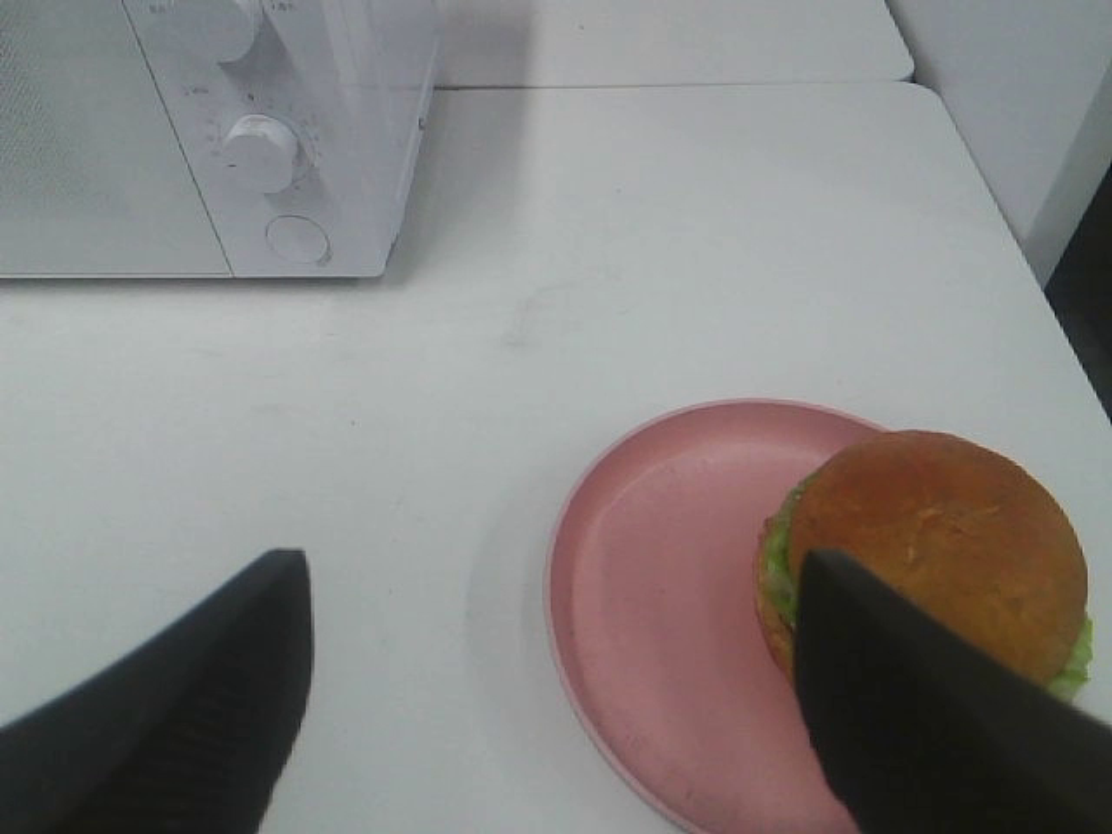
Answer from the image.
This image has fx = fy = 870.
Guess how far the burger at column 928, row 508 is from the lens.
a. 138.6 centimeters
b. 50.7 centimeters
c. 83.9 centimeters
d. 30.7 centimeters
d
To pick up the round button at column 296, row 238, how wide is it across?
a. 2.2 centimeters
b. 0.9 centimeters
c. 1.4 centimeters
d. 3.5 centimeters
d
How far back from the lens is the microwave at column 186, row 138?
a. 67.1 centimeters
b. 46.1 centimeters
b
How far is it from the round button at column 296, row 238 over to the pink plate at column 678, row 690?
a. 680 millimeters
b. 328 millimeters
b
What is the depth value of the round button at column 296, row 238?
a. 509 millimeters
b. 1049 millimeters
a
